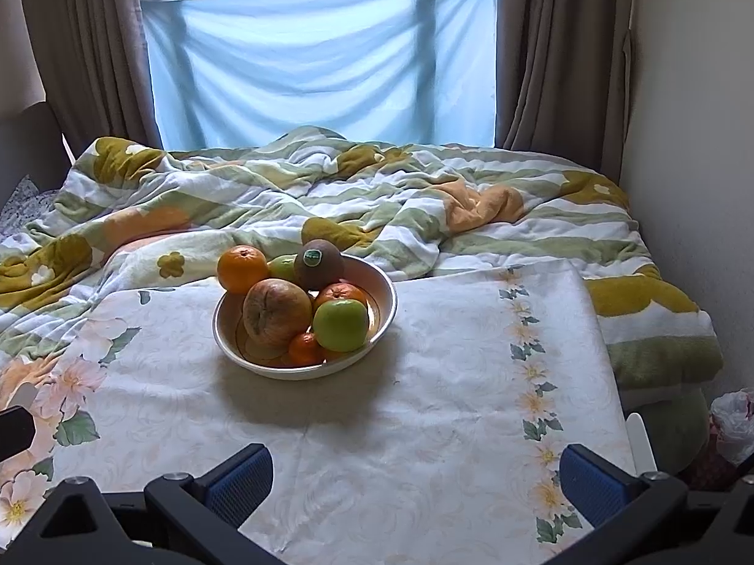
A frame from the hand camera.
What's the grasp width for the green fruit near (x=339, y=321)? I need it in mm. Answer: About 51 mm
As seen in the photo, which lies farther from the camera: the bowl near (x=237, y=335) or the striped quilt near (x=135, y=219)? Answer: The striped quilt
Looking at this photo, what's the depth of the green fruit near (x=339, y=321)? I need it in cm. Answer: About 41.0 cm
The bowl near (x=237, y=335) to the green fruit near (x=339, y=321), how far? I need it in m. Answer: About 0.140 m
